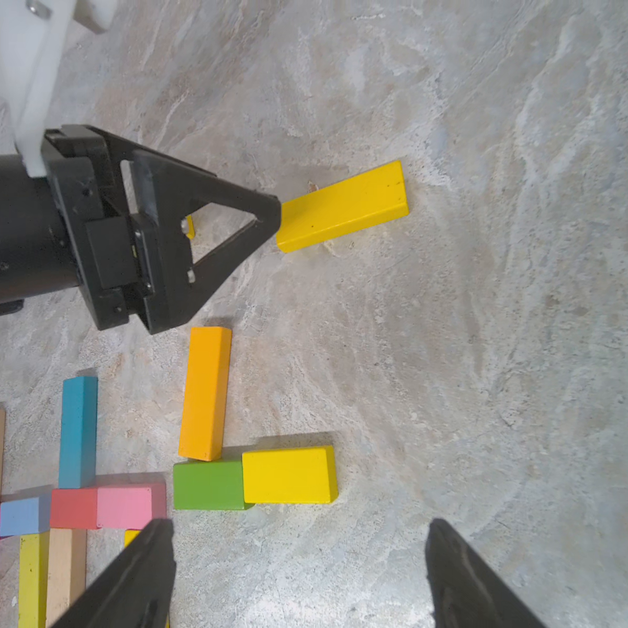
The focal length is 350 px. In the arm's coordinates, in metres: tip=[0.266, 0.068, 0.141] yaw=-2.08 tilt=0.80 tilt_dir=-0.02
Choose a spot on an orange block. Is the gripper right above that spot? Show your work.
Orange block: pixel (204, 391)
Where the gripper would land: (391, 470)
Error right in the picture ≈ -0.129 m
Error up in the picture ≈ 0.045 m
Picture right, in the arm's axes = (cos(yaw), sin(yaw)) = (cos(-2.08), sin(-2.08)) = (-0.487, -0.873)
Picture up, in the arm's axes = (-sin(yaw), cos(yaw)) = (0.873, -0.487)
Move = error right * picture right + error up * picture up = -0.129 * (-0.487, -0.873) + 0.045 * (0.873, -0.487) = (0.102, 0.091) m
Goal = tip + move = (0.266, 0.068) + (0.102, 0.091) = (0.368, 0.159) m
Length of the move = sqrt(0.102^2 + 0.091^2) = 0.137 m
Lined up (within 0.02 m)? 0.137 >= 0.02, so no
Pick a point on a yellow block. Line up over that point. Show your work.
Yellow block: pixel (290, 475)
Where the gripper would land: (391, 470)
Error right in the picture ≈ -0.059 m
Error up in the picture ≈ -0.004 m
Picture right, in the arm's axes = (cos(yaw), sin(yaw)) = (cos(-2.08), sin(-2.08)) = (-0.487, -0.873)
Picture up, in the arm's axes = (-sin(yaw), cos(yaw)) = (0.873, -0.487)
Move = error right * picture right + error up * picture up = -0.059 * (-0.487, -0.873) + (-0.004) * (0.873, -0.487) = (0.025, 0.053) m
Goal = tip + move = (0.266, 0.068) + (0.025, 0.053) = (0.291, 0.121) m
Length of the move = sqrt(0.025^2 + 0.053^2) = 0.059 m
Lined up before moving (within 0.02 m)? 0.059 >= 0.02, so no
